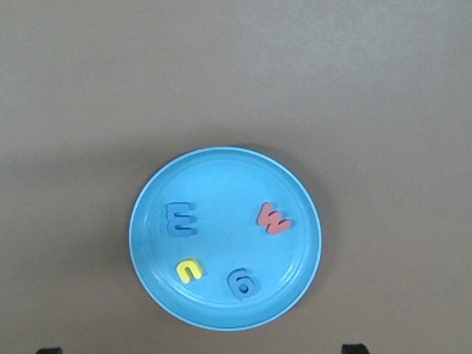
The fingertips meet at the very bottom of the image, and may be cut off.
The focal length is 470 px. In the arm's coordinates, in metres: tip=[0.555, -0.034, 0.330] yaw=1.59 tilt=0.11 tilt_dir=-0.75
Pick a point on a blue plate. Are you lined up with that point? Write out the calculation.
Blue plate: pixel (224, 239)
Where the gripper would land: (244, 177)
Error right in the picture ~ -0.022 m
Error up in the picture ~ -0.067 m
Picture right, in the arm's axes = (cos(yaw), sin(yaw)) = (cos(1.59), sin(1.59)) = (-0.019, 1.000)
Picture up, in the arm's axes = (-sin(yaw), cos(yaw)) = (-1.000, -0.019)
Move = error right * picture right + error up * picture up = -0.022 * (-0.019, 1.000) + (-0.067) * (-1.000, -0.019) = (0.067, -0.021) m
New position = tip + move = (0.555, -0.034) + (0.067, -0.021) = (0.622, -0.055) m
Length of the move = sqrt(0.067**2 + (-0.021)**2) = 0.070 m
Lined up (within 0.02 m)? 0.070 >= 0.02, so no
